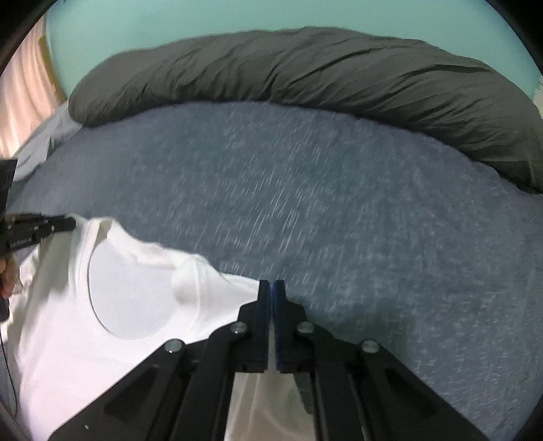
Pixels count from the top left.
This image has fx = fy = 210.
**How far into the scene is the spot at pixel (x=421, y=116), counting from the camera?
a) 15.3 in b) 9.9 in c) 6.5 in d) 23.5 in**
b) 9.9 in

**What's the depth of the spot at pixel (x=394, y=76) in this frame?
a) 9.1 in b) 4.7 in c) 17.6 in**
a) 9.1 in

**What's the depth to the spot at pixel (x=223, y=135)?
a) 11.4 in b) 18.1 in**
a) 11.4 in

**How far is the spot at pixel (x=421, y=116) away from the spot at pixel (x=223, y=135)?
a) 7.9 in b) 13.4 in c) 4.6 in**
b) 13.4 in

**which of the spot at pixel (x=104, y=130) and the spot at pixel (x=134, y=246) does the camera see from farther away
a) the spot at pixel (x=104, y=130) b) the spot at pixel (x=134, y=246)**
a) the spot at pixel (x=104, y=130)

